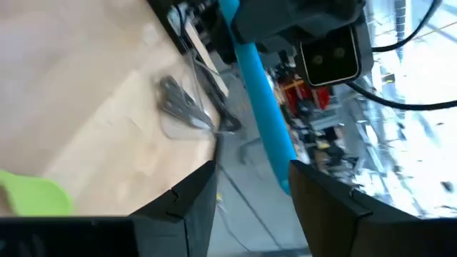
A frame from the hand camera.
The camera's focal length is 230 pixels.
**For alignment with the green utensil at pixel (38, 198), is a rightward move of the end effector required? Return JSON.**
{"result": false}

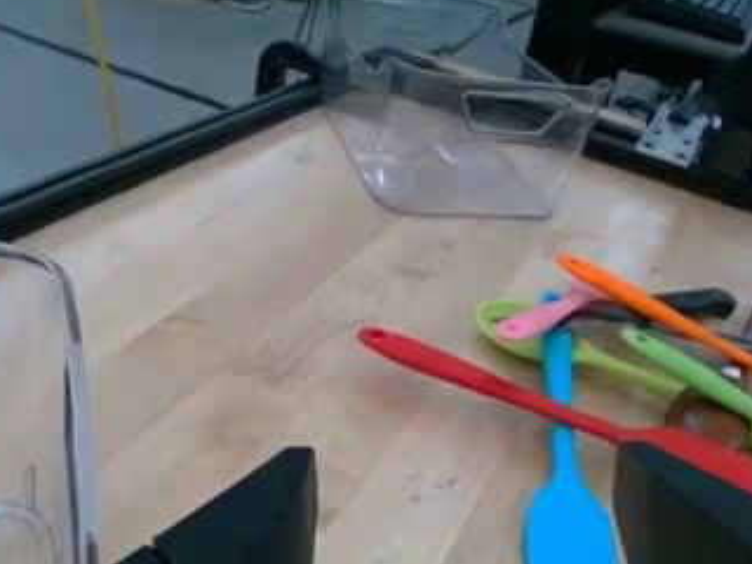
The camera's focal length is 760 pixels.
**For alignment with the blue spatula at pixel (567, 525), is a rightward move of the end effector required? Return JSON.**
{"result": true}

